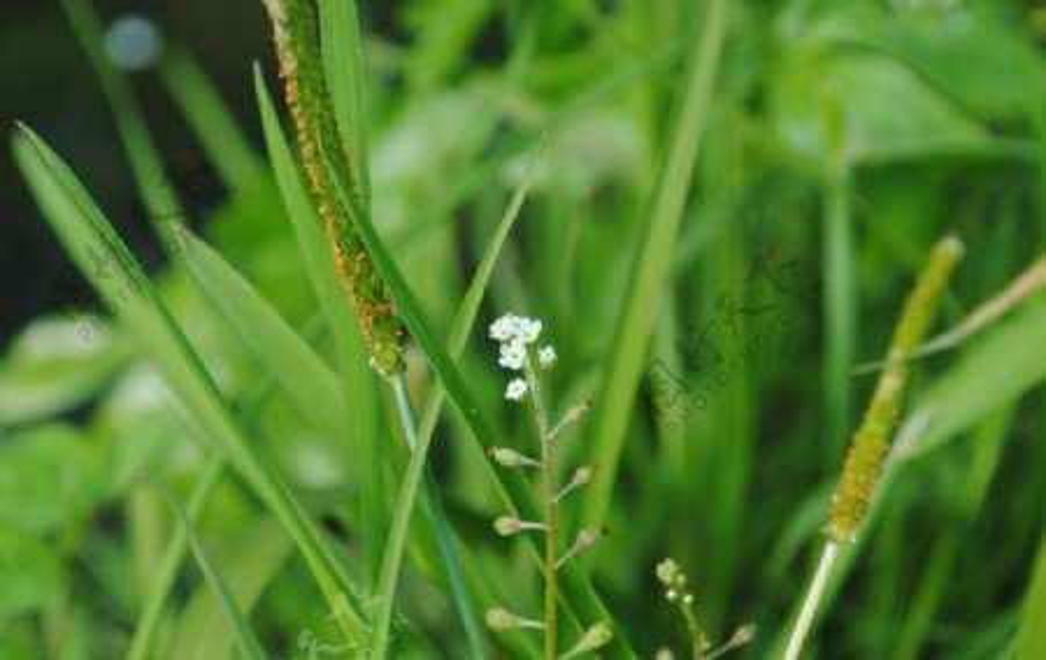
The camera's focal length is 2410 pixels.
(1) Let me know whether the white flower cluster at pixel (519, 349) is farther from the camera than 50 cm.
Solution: no
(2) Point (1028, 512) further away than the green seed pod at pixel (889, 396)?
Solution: yes
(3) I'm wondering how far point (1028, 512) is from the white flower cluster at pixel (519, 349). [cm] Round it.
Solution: About 17 cm.
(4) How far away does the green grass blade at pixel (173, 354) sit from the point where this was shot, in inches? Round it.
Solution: It's roughly 11 in from the lens.
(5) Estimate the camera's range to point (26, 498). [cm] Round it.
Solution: It's about 35 cm away.
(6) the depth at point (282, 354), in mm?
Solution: It's about 268 mm away.
